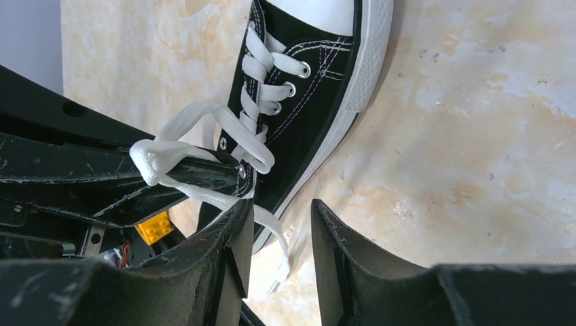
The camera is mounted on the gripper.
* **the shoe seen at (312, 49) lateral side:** right
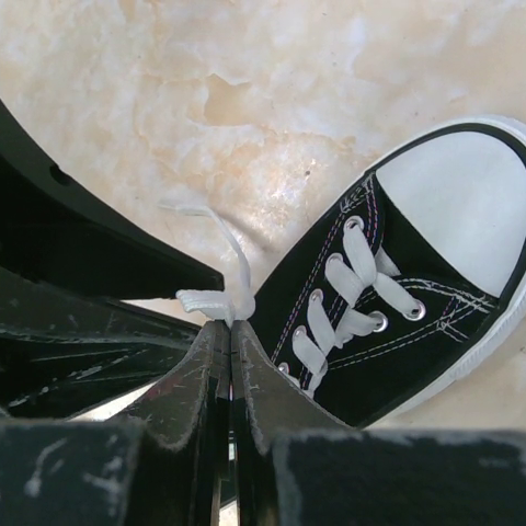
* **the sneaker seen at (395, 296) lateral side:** right
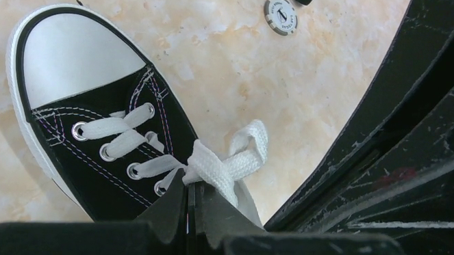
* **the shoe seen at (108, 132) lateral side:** left
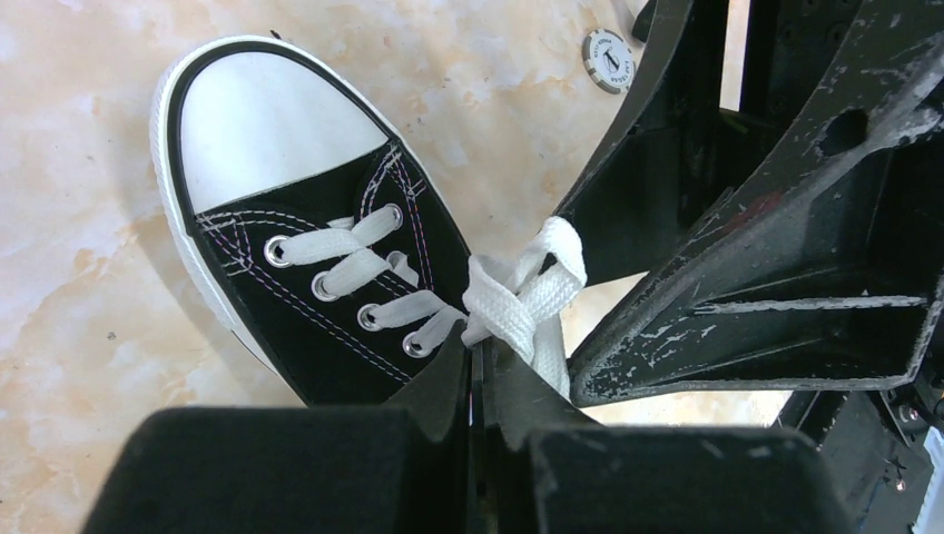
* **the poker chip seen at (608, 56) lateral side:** right
